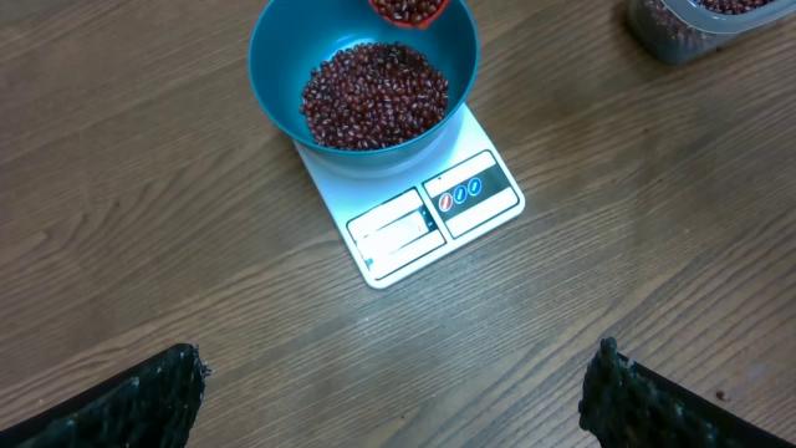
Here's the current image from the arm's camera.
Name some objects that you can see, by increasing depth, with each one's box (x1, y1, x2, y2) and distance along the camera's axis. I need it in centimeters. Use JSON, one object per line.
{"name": "blue bowl", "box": [249, 0, 480, 159], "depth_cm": 32.8}
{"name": "white digital kitchen scale", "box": [296, 105, 525, 289], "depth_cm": 34.2}
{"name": "clear plastic container", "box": [628, 0, 796, 63], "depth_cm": 35.3}

